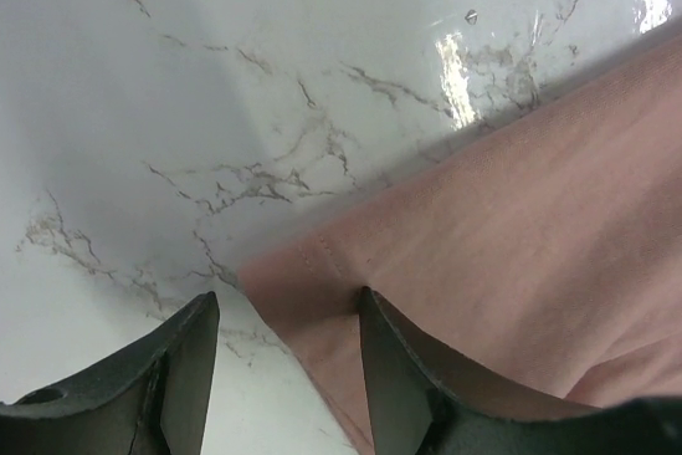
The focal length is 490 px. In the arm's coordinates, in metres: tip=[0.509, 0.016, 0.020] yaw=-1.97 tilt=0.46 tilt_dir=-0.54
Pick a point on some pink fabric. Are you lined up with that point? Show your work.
Pink fabric: at (531, 251)
Going straight down, the gripper lands at: (285, 297)
Gap right in the image ≈ 0.077 m
Gap up in the image ≈ 0.012 m
Image right, in the arm's axes = (cos(yaw), sin(yaw)) = (cos(-1.97), sin(-1.97)) = (-0.389, -0.921)
Image up, in the arm's axes = (-sin(yaw), cos(yaw)) = (0.921, -0.389)
Move = gap right × image right + gap up × image up = 0.077 × (-0.389, -0.921) + 0.012 × (0.921, -0.389) = (-0.019, -0.076) m
New position = tip + move = (0.509, 0.016) + (-0.019, -0.076) = (0.490, -0.060) m
Length of the move = √((-0.019)² + (-0.076)²) = 0.078 m
Lined up (within 0.02 m)? 0.078 ≥ 0.02, so no
